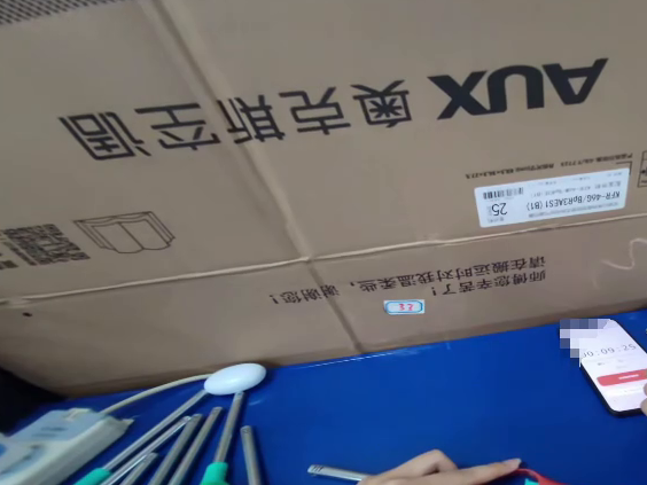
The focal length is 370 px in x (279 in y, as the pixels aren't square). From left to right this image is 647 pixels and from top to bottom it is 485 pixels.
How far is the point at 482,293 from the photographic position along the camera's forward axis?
1.239 ft

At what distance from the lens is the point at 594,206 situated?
0.984ft

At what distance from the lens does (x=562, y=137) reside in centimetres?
28.4

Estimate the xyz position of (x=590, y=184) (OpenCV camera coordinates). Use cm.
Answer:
(23.3, -7.9, 29.4)

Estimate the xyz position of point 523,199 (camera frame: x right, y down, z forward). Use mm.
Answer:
(175, -59, 314)

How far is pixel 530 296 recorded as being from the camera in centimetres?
37.0

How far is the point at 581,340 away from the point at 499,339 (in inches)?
4.11

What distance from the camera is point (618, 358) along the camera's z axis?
273 millimetres

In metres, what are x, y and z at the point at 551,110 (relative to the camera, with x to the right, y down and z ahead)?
(0.174, -0.141, 0.278)

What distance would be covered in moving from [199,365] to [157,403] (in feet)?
0.211

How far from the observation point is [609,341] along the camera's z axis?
30.1 centimetres

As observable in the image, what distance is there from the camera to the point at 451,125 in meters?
0.301

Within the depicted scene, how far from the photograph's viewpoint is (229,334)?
458 millimetres

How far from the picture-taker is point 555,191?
0.997ft
